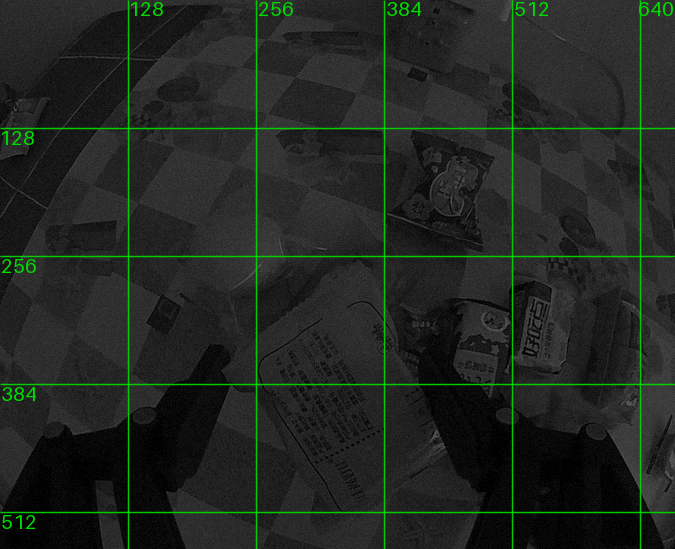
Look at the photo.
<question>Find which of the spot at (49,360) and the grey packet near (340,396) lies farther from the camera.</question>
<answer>The spot at (49,360)</answer>
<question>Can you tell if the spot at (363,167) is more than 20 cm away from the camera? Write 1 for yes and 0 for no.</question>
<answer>1</answer>
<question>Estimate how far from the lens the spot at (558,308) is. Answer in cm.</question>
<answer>20.6 cm</answer>
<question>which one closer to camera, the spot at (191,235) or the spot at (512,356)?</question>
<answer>The spot at (512,356)</answer>
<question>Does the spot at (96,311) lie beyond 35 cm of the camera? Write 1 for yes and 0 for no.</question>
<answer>0</answer>
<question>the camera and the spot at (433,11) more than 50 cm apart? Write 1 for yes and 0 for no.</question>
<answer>0</answer>
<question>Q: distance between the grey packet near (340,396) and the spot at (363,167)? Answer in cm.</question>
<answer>20.3 cm</answer>
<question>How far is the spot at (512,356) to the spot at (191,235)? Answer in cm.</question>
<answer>24.5 cm</answer>
